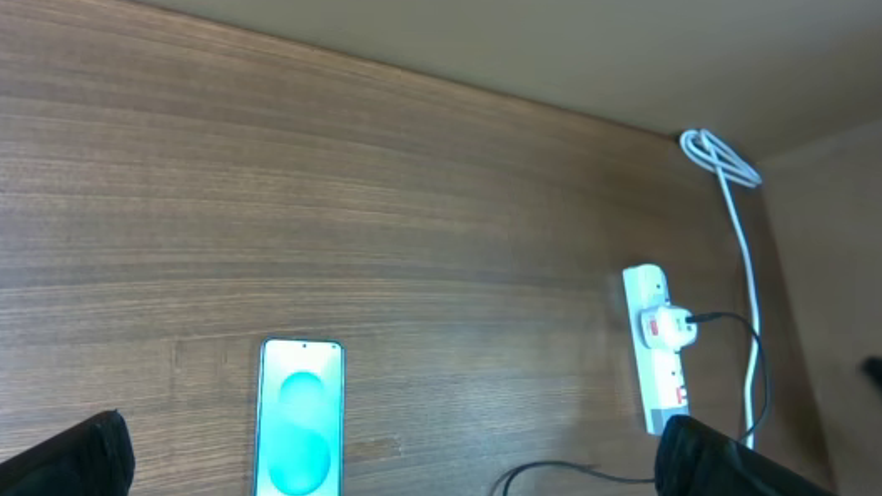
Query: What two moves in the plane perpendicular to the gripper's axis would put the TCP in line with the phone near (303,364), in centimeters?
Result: 8.1 cm to the left / 20.7 cm down
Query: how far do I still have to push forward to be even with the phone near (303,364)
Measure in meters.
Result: 0.286 m
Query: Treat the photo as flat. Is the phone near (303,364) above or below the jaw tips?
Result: above
